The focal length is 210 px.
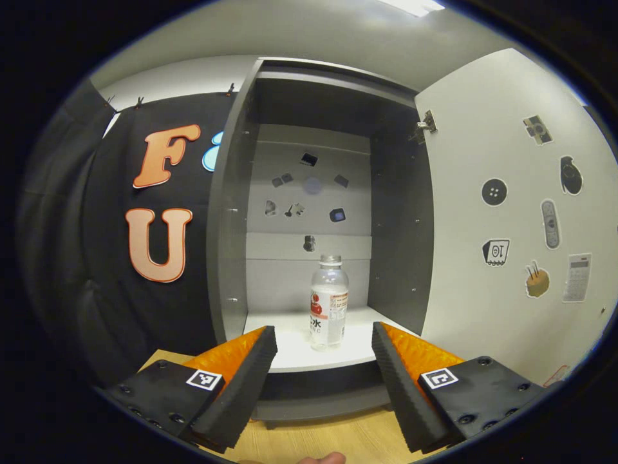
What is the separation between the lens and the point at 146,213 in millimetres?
617

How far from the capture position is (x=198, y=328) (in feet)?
2.091

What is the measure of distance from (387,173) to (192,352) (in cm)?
105.1

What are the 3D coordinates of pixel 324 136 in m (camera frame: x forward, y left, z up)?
(0.604, -0.047, 0.354)

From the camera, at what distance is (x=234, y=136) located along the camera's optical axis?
25.8 centimetres

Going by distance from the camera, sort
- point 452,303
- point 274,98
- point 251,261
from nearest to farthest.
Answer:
point 452,303, point 274,98, point 251,261

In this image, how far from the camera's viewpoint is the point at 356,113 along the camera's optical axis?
1.488ft

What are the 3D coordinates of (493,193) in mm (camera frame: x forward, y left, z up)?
(194, -254, 63)

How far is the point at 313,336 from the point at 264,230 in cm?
33.9

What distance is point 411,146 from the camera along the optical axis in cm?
39.6

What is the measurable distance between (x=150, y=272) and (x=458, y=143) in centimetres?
100.2

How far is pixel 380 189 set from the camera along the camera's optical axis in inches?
21.78

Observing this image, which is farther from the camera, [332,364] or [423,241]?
[423,241]

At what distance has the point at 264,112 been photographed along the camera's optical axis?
0.480 metres

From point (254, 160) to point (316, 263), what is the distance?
38.4cm

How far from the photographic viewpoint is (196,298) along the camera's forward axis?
0.643 metres

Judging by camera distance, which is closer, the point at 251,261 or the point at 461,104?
the point at 461,104
